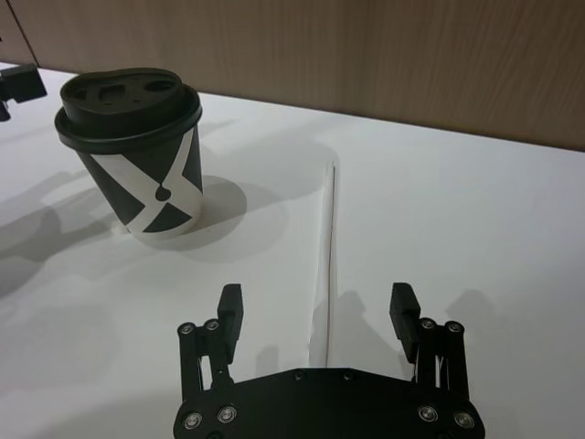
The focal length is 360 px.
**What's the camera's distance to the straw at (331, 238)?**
27.9 centimetres

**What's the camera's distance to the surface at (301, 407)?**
10.4 centimetres

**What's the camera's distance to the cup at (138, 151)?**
21.1 centimetres

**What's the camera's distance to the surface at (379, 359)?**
20.7 centimetres

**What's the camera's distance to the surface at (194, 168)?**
25.8 centimetres

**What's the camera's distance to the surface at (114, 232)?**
28.3 centimetres

